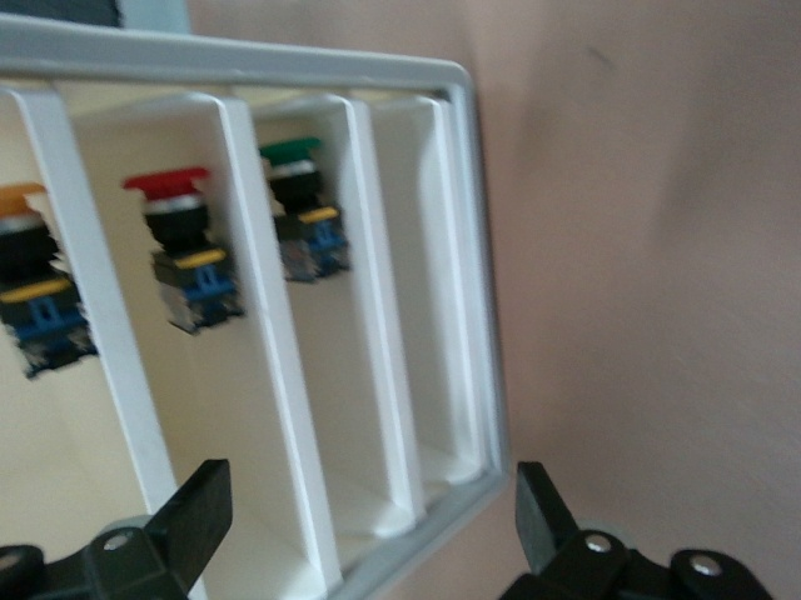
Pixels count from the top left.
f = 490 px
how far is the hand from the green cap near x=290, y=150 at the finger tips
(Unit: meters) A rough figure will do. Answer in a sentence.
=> It's 0.18 metres.
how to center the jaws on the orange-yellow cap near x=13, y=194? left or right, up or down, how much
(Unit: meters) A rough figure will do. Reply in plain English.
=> Needs 0.14 metres left and 0.10 metres up to point at the orange-yellow cap near x=13, y=194.
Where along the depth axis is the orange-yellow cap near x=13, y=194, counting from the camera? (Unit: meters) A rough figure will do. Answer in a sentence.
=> Its depth is about 0.19 metres.
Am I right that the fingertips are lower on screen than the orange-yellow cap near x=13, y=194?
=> Yes.
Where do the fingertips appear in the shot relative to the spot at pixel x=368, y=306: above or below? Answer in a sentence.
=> In the shot, the fingertips are below the spot at pixel x=368, y=306.
